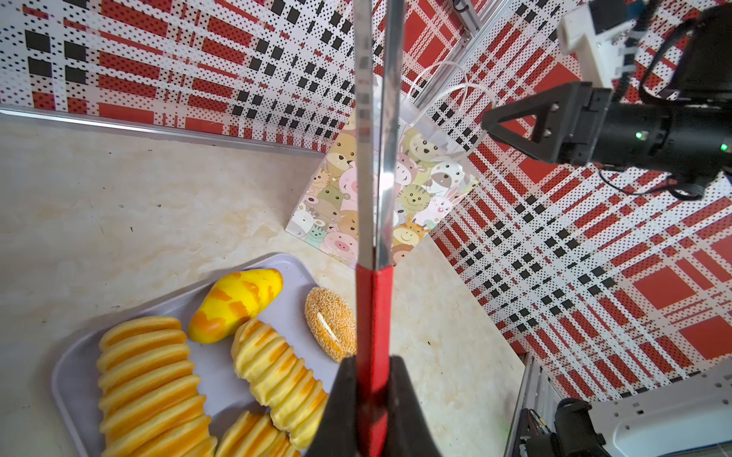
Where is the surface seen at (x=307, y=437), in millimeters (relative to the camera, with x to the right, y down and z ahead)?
(-63, 195, 252)

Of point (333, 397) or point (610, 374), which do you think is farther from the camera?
point (610, 374)

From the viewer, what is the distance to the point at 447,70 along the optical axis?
2.487 ft

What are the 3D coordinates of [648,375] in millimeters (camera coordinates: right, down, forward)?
(643, 325, 594)

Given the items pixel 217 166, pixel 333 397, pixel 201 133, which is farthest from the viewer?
pixel 201 133

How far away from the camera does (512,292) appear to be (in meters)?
0.748

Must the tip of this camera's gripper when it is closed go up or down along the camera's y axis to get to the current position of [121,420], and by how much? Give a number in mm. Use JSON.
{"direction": "down", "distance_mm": 89}

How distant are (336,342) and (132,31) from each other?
491 millimetres

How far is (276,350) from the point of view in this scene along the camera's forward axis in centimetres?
27.6

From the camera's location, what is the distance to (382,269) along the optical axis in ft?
0.225

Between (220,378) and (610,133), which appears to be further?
(220,378)

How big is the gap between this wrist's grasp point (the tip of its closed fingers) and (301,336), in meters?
0.299

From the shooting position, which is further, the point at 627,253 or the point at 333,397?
the point at 627,253

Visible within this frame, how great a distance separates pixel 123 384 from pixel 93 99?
413 mm

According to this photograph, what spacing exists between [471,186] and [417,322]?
0.282m

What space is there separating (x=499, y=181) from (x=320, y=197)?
560 mm

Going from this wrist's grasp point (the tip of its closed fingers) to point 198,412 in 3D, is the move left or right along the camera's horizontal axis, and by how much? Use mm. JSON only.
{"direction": "left", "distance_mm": 152}

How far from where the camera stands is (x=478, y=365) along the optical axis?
559 millimetres

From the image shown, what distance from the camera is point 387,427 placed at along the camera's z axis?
0.232 ft

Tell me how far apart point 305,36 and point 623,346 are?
0.960 meters

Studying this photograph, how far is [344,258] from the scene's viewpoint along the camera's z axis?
483 mm

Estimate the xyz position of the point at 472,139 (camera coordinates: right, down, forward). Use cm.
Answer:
(30.0, -23.9, 76.3)

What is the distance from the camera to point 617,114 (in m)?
0.239

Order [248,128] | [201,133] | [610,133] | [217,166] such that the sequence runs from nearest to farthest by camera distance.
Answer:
[610,133]
[217,166]
[201,133]
[248,128]

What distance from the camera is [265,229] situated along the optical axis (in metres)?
0.436

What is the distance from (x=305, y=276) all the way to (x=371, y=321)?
372 millimetres

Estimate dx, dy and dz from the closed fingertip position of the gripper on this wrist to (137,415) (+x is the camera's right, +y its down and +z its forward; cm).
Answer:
(-18.3, 8.8, 10.7)
